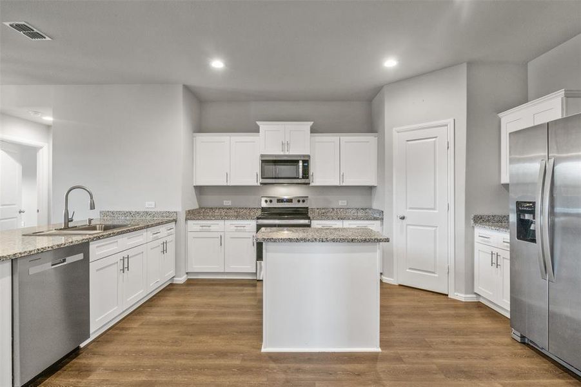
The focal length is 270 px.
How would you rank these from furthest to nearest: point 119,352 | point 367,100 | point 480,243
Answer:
1. point 367,100
2. point 480,243
3. point 119,352

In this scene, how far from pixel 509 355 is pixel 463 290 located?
1.18m

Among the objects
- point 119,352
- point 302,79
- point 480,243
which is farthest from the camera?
point 302,79

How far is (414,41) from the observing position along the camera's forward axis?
2.81 metres

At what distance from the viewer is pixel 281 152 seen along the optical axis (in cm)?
436

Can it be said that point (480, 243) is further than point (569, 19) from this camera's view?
Yes

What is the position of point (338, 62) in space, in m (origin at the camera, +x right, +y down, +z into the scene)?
(0.58, -1.56, 3.27)

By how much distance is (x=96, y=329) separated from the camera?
93.3 inches

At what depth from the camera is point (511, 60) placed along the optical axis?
326 cm

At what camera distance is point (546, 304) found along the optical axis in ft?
6.75

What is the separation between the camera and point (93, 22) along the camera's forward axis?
97.3 inches

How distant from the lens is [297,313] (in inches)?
86.9

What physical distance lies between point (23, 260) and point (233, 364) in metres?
1.55

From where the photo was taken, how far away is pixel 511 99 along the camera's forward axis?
3.32 m

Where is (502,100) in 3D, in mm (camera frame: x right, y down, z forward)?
(2558, -1119, 3320)

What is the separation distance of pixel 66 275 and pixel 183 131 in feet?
8.17

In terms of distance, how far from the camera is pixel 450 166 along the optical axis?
339 centimetres

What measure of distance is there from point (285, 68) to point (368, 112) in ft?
6.58

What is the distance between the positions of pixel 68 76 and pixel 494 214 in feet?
18.7

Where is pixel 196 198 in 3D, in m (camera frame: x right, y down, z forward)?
(-1.58, 0.09, 4.64)

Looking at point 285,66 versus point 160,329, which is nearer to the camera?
point 160,329

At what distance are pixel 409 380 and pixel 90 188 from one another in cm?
445

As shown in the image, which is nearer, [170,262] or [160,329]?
[160,329]
